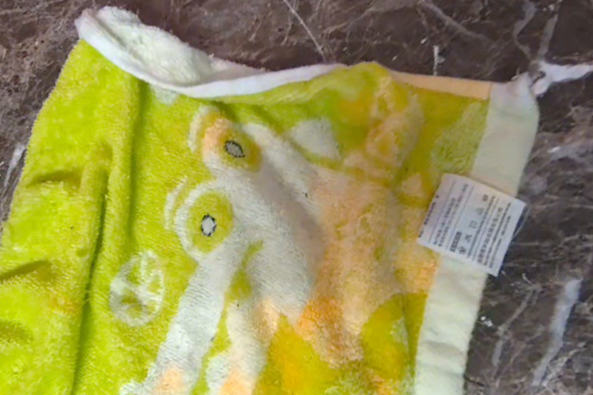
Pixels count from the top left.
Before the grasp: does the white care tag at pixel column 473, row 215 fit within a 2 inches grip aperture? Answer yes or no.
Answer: yes
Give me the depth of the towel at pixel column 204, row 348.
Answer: It's 206 millimetres away.
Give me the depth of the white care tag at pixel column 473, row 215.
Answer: Roughly 199 millimetres.
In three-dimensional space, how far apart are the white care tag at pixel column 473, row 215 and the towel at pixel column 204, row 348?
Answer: About 125 millimetres apart.
